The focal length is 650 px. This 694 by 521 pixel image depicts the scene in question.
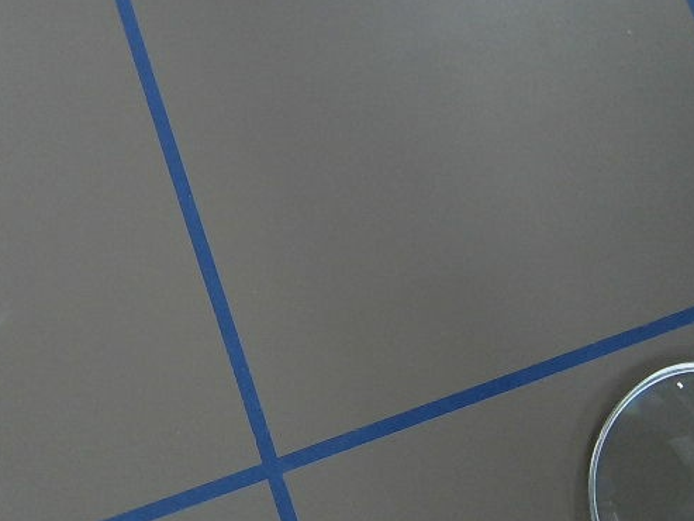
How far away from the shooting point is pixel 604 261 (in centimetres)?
46.5

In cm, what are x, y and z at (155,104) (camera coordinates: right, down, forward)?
(-13.1, -10.7, 43.7)

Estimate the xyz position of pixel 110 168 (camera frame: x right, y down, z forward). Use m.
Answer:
(-0.159, -0.062, 0.429)

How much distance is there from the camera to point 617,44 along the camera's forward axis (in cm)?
48.6

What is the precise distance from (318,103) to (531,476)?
287 millimetres

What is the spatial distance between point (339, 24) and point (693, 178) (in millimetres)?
275

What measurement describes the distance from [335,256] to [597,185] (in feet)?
0.634

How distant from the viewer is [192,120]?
440mm

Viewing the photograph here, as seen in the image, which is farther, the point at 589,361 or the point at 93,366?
the point at 589,361

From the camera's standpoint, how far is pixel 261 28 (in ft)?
1.487

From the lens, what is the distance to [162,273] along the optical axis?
1.397ft

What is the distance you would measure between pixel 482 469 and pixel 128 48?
14.58 inches

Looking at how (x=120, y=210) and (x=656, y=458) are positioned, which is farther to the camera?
(x=656, y=458)

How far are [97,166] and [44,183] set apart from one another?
1.44 inches

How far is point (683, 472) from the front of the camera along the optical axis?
45.5cm

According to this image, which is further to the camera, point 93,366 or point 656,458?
point 656,458

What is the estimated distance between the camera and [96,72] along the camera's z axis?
435mm

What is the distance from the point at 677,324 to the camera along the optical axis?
467mm

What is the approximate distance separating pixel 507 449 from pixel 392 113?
0.240 metres

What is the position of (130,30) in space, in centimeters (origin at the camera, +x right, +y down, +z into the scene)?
(-15.1, -16.0, 44.1)

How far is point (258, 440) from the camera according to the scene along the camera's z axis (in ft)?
1.385
